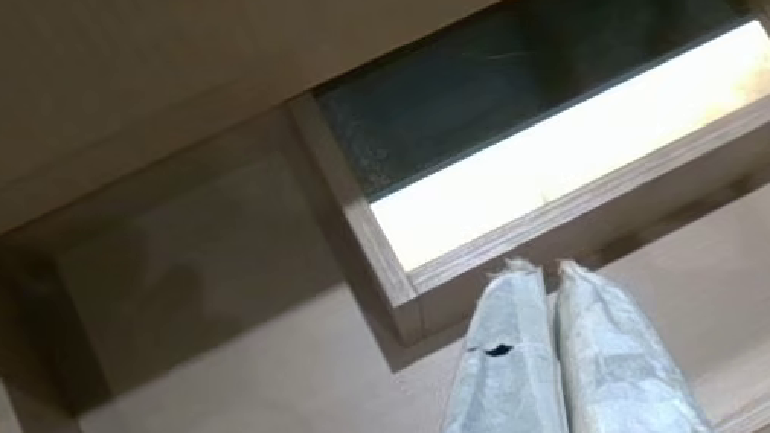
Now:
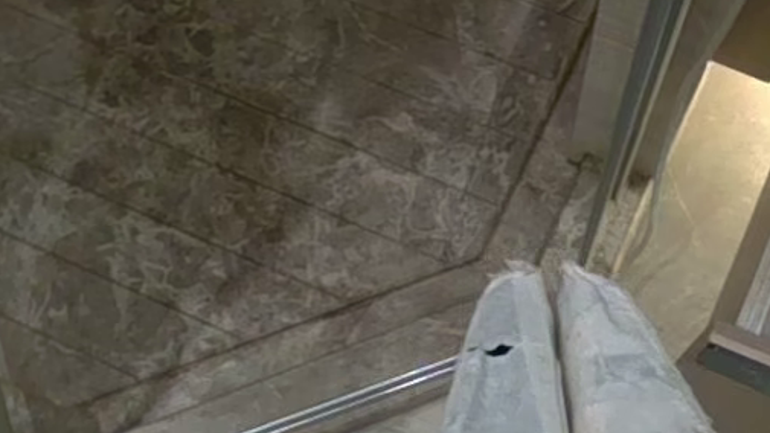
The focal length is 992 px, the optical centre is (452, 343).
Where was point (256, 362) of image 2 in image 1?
hidden
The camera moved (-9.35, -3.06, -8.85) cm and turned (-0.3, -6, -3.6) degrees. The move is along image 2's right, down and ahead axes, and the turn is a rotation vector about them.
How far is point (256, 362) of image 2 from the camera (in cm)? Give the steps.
Same point in image 1: hidden, so can't triangulate
Estimated depth ≈ 94.8 cm
